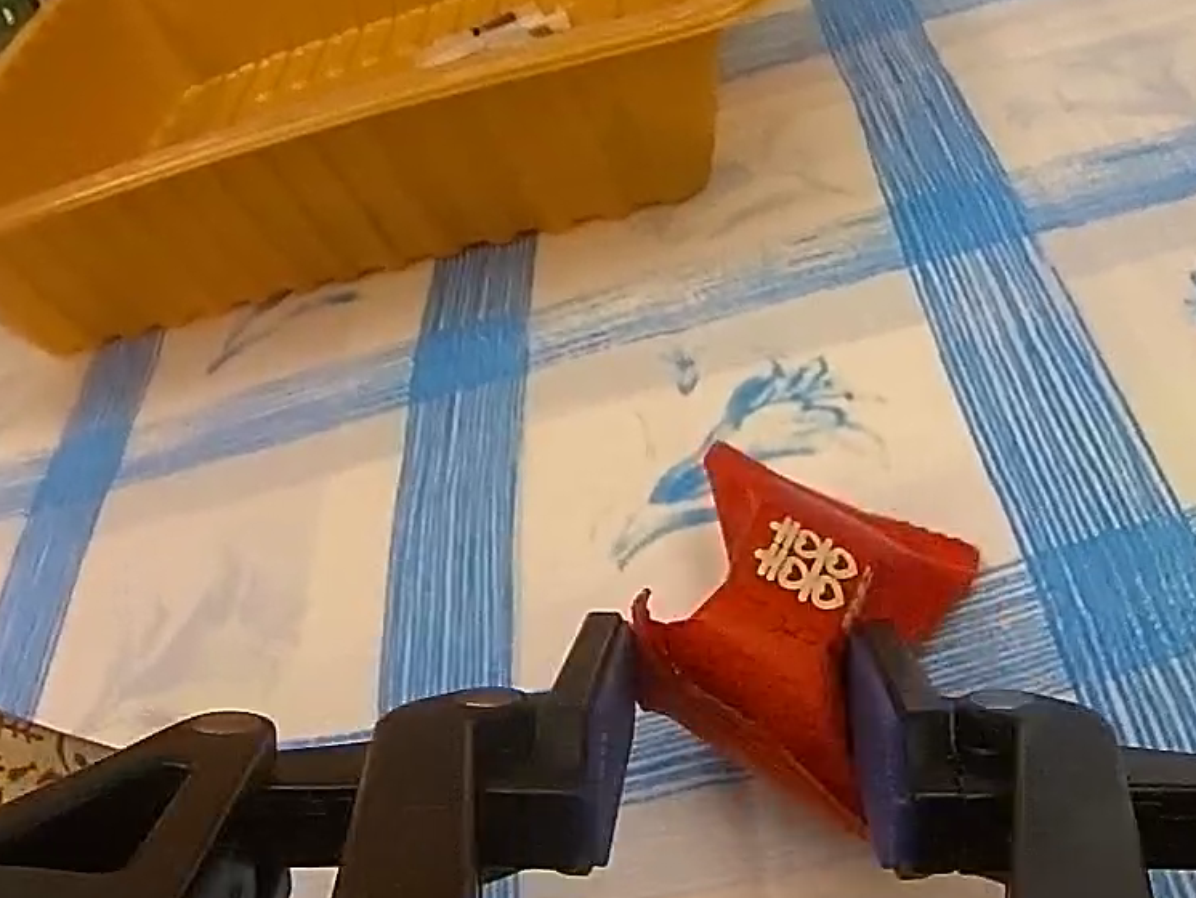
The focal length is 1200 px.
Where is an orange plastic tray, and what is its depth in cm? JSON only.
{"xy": [194, 64], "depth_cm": 43.4}
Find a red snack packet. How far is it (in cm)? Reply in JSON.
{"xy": [746, 672], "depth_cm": 13.9}
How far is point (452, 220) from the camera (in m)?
0.297
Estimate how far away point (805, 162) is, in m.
0.299
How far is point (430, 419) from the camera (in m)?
0.261
